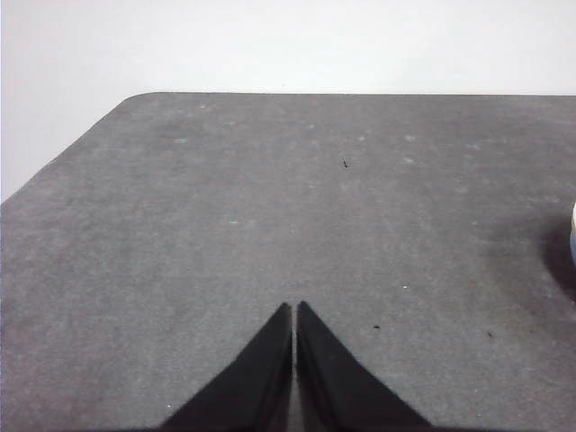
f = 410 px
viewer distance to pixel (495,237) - 36 centimetres
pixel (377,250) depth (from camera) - 34 centimetres
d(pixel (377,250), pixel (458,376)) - 12 centimetres
